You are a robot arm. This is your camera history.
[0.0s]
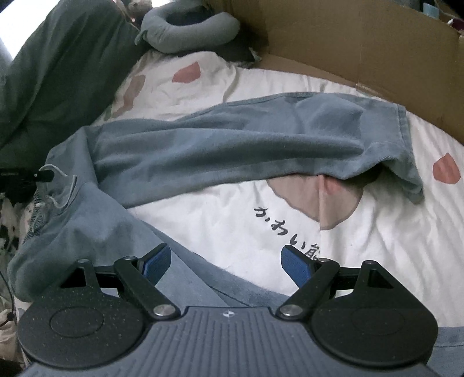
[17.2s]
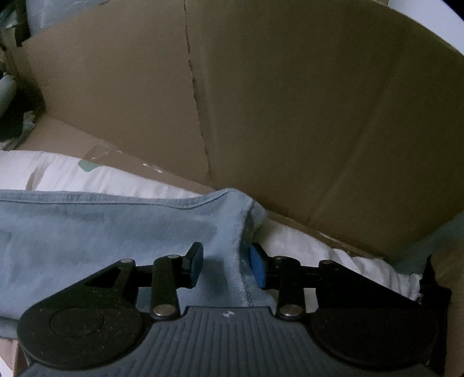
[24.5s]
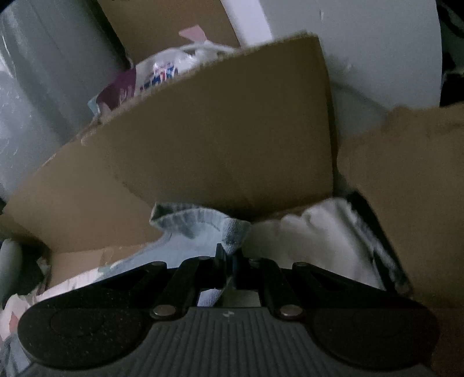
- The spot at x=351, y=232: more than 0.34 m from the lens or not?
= No.
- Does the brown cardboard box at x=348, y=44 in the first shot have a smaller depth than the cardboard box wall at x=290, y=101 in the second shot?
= No.
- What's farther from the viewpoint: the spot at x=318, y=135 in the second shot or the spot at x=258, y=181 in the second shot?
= spot at x=258, y=181 in the second shot
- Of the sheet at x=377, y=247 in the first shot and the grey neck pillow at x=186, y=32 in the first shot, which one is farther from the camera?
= grey neck pillow
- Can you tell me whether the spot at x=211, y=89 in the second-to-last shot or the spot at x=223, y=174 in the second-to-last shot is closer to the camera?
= spot at x=211, y=89 in the second-to-last shot
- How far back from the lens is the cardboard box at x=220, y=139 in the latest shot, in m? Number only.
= 0.180
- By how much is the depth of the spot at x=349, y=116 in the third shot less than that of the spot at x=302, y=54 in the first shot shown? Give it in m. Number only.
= 0.262
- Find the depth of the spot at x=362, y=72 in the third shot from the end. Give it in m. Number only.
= 0.350
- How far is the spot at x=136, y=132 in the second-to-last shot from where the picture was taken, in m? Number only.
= 0.253
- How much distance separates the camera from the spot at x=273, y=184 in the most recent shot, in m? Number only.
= 0.224
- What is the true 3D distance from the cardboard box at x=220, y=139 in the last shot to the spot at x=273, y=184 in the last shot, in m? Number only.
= 0.077
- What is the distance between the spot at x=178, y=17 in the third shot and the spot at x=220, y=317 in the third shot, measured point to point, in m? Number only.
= 0.456
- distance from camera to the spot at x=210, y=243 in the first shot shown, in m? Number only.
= 0.259
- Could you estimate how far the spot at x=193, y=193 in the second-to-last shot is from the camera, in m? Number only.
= 0.238
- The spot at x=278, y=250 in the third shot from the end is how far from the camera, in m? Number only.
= 0.232
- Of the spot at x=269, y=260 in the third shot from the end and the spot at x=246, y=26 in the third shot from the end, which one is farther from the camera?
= spot at x=246, y=26 in the third shot from the end
